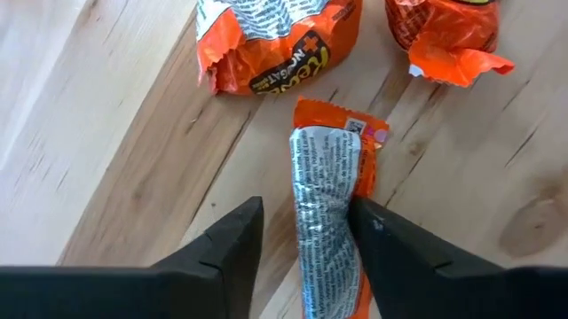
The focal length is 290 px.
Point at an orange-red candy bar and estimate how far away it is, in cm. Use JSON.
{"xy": [271, 41], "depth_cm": 9.1}
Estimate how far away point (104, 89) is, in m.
0.11
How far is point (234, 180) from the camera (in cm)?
10.7
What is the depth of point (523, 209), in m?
0.09
